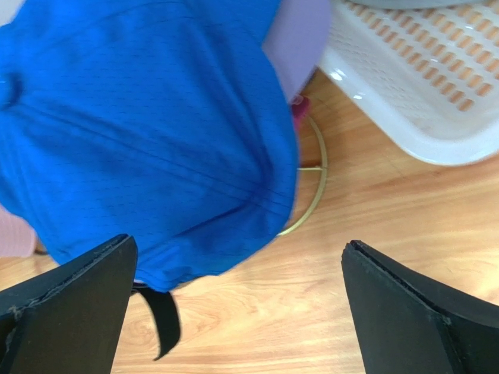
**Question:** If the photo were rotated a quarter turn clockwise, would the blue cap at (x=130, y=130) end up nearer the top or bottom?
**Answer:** top

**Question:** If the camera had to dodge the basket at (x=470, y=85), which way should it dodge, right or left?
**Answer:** left

